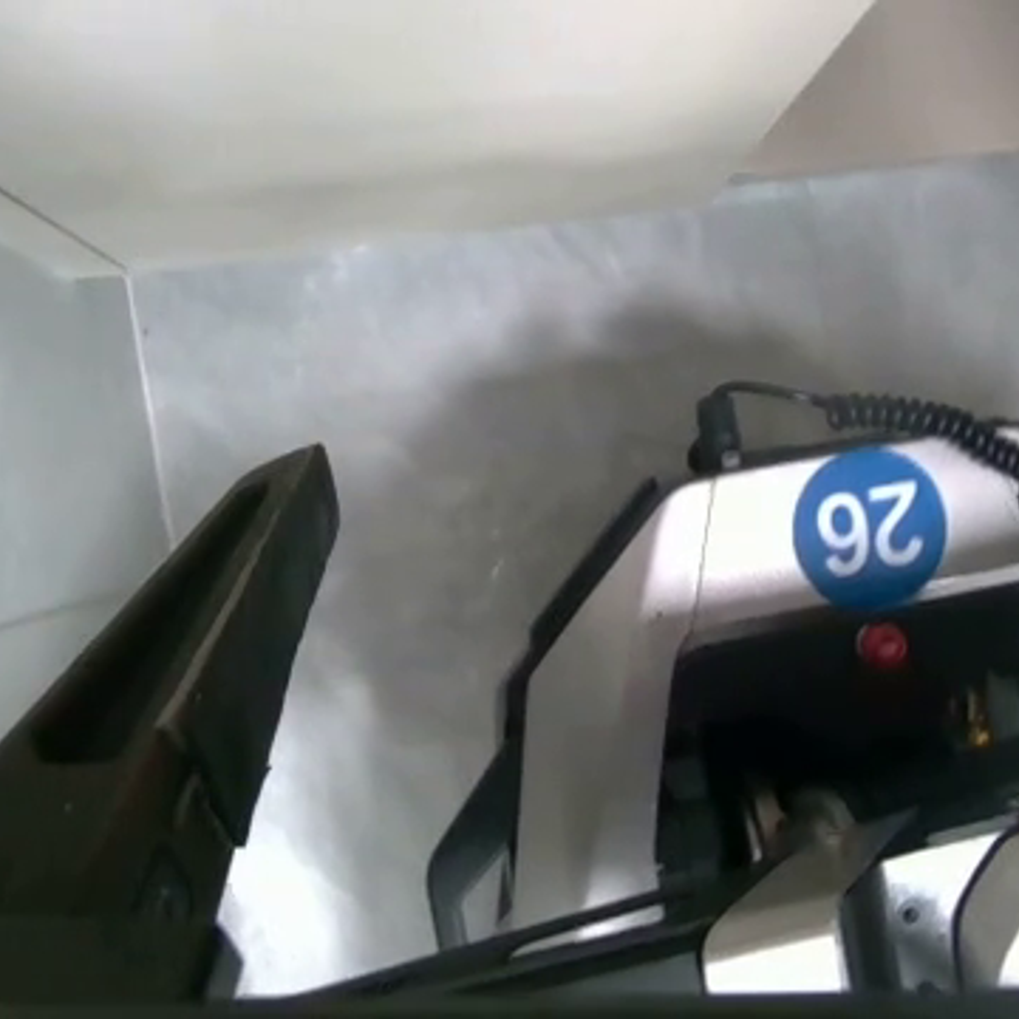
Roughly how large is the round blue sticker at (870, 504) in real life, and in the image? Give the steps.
Real size ≈ 9.5 cm
Edges: (870, 448), (870, 607)
Size in the image = 607 − 448 = 159 px
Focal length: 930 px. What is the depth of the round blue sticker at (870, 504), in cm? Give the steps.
Distance = focal length × real size / size in the image = 930 × 9.5 / 159 = 55.6 cm
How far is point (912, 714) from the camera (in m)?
0.566
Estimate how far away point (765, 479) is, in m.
0.538
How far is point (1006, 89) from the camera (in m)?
0.636
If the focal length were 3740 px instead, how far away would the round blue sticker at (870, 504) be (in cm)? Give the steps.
Distance = focal length × real size / size in the image = 3740 × 9.5 / 159 = 223.5 cm
